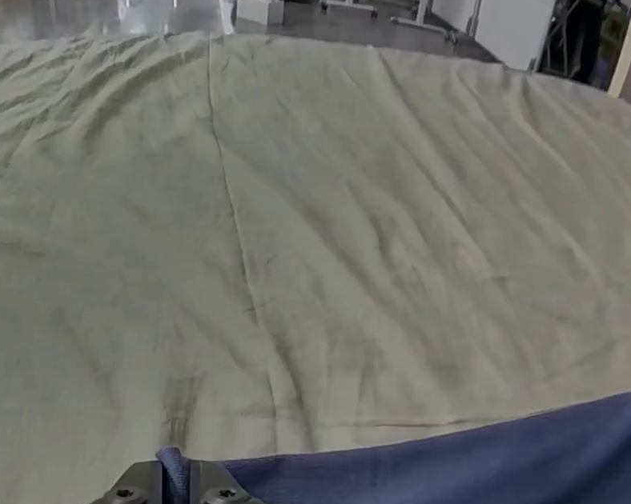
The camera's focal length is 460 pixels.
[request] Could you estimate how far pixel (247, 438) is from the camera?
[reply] That's 22.5 centimetres.
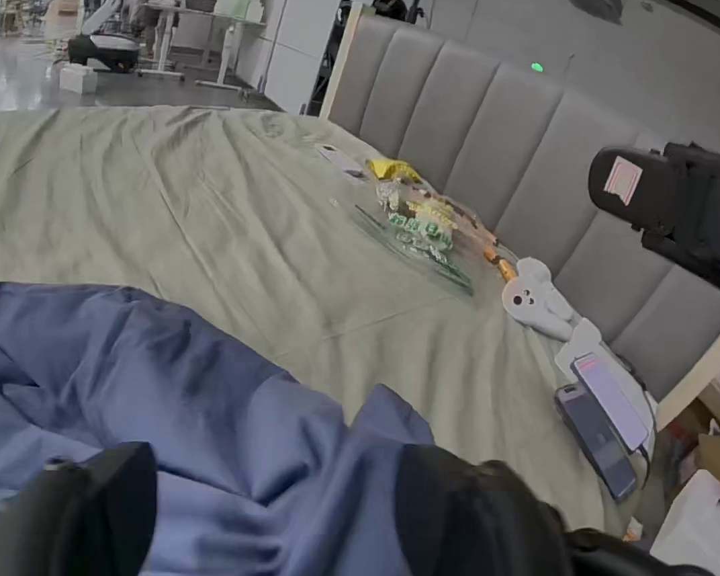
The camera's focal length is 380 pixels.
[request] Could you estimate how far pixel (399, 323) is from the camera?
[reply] That's 43.7 centimetres.
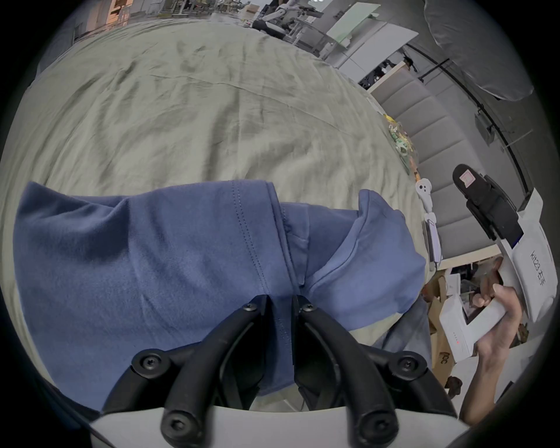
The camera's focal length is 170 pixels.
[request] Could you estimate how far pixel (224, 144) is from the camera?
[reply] That's 14.4 centimetres.
